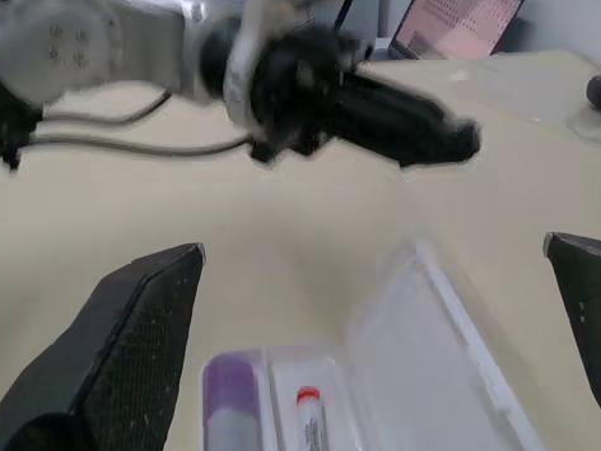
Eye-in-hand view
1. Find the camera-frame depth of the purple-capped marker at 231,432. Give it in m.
~0.276 meters
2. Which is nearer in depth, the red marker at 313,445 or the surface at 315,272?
the red marker at 313,445
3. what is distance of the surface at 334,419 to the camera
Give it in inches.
~11.4 inches
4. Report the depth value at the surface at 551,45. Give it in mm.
~825 millimeters
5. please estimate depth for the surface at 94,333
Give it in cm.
~6.8 centimeters
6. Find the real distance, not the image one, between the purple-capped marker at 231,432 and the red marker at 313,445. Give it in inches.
~1.8 inches
